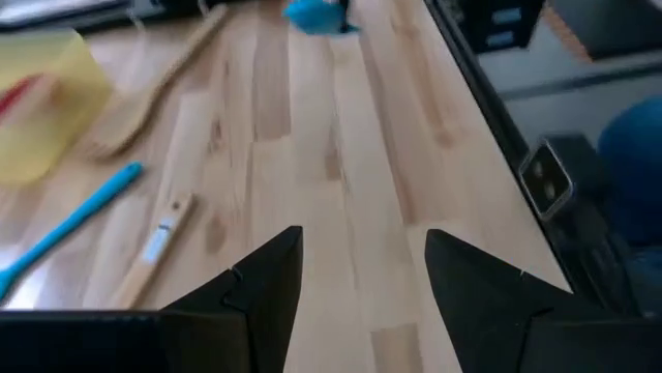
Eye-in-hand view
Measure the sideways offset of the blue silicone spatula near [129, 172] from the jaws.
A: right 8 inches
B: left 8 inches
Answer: B
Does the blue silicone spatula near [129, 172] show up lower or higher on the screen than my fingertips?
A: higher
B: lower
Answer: A
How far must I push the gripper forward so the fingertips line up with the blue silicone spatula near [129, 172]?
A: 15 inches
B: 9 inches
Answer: B
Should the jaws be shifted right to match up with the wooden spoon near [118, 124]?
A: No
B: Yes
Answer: A
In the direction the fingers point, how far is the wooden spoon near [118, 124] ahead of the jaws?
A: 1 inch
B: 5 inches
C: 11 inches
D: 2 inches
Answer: C
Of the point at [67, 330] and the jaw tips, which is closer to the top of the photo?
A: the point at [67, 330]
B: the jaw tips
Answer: B
